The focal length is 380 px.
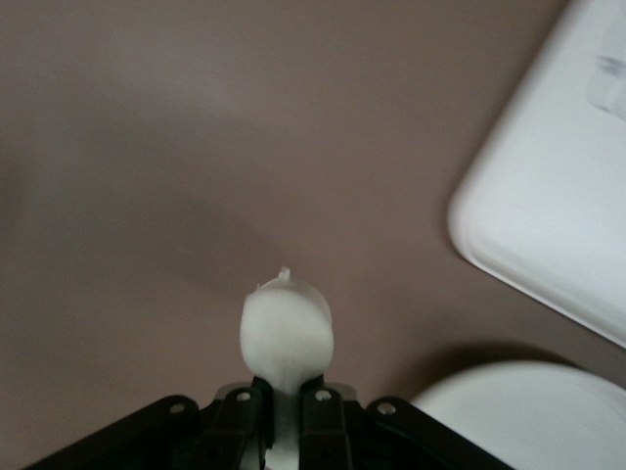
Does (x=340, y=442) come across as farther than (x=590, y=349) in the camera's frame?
No

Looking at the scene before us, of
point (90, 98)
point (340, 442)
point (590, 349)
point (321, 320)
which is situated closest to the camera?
point (340, 442)

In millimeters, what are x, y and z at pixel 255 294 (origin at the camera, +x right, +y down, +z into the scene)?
(-21, 19, 134)

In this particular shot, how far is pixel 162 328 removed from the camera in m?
0.300

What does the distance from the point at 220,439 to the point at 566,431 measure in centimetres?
27.6

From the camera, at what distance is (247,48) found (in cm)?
26.0

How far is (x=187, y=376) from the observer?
0.303 metres

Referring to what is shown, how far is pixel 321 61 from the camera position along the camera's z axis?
25.5 cm

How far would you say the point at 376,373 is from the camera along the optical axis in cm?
28.1

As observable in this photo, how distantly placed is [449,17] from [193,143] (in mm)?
193

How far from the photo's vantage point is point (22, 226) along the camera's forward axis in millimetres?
303

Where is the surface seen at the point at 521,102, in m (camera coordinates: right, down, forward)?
(0.131, -0.087, 0.240)

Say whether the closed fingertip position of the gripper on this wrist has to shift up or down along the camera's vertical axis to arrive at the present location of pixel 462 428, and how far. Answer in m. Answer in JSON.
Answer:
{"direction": "down", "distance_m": 0.076}

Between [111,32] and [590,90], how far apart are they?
12.79 inches

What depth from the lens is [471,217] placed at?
0.253 meters

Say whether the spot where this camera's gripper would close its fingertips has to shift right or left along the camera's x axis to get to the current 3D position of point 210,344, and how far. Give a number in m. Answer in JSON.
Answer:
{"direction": "left", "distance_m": 0.072}

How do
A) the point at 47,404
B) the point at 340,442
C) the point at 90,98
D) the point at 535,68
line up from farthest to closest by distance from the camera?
1. the point at 47,404
2. the point at 90,98
3. the point at 535,68
4. the point at 340,442

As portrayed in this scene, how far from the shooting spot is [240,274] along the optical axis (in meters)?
0.285

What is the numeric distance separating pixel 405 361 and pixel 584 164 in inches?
6.97

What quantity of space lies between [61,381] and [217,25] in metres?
0.313

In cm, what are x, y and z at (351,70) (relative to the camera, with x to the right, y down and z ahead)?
(2.4, -11.3, 25.4)

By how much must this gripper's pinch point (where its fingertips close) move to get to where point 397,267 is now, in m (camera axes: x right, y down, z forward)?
(0.068, -0.042, 0.104)

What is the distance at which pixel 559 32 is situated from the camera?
0.232 m

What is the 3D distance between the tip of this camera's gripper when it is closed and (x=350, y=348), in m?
0.124

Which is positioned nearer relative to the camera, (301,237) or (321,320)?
(321,320)

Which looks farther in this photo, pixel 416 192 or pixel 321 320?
pixel 416 192

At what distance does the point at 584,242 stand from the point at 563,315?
0.052 metres
